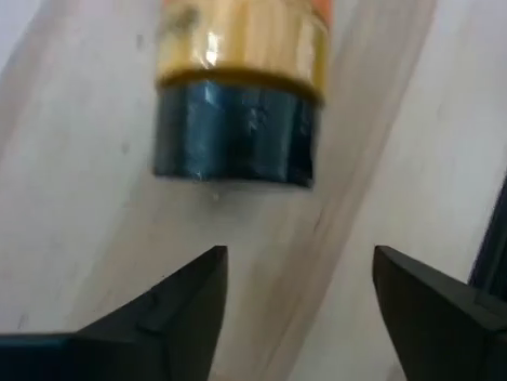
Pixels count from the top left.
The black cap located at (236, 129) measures 2 cm across.
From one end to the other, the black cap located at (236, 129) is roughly 4 cm.
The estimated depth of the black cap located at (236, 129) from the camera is 8 cm.
